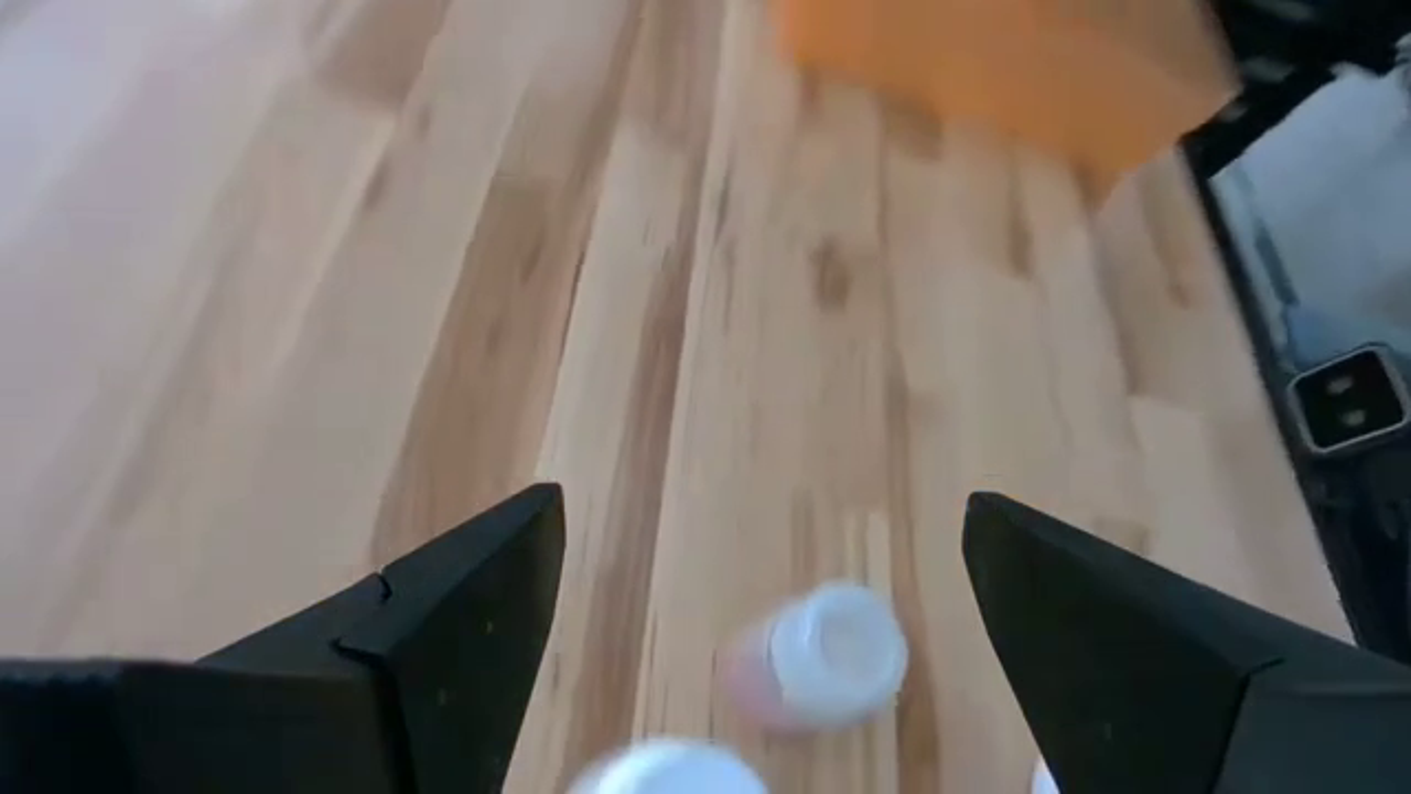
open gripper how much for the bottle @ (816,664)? 3.3 centimetres
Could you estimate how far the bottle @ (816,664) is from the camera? 17.9 centimetres
